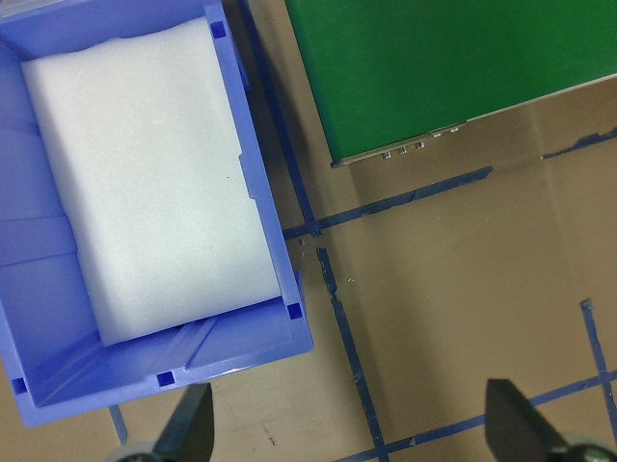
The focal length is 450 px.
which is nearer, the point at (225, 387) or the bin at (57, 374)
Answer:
bin at (57, 374)
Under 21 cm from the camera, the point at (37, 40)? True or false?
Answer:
False
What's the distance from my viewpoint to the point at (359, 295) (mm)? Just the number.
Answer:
437
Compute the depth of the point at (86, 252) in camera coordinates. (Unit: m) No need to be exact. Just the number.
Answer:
0.39
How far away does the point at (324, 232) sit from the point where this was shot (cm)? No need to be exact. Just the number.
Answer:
43
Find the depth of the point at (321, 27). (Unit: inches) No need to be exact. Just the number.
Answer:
14
